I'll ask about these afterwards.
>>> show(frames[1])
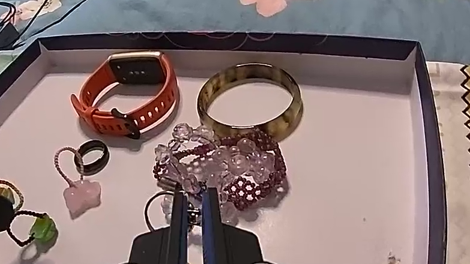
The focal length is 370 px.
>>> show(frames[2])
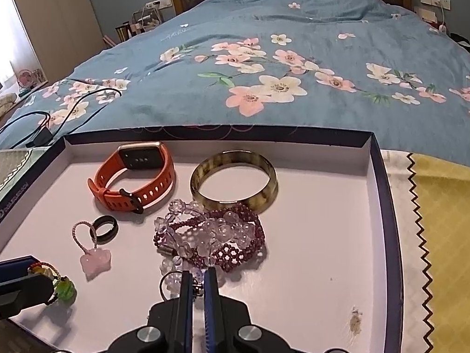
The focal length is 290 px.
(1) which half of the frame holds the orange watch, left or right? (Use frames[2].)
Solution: left
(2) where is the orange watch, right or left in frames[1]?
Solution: left
